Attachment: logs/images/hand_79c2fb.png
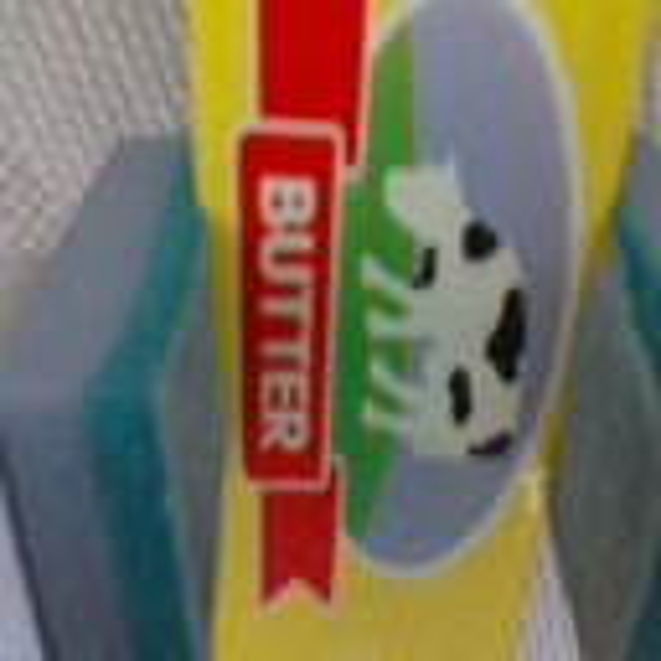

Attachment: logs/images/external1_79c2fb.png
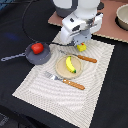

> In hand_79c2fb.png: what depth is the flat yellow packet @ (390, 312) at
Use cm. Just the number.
6.2
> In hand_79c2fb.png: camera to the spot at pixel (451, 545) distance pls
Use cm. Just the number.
7.2
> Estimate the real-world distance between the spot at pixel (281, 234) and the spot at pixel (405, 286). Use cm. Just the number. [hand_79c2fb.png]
1.3
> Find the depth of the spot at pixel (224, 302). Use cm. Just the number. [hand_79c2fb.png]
6.3
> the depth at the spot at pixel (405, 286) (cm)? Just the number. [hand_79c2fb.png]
6.1
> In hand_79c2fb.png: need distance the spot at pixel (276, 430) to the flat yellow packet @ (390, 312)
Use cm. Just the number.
1.6
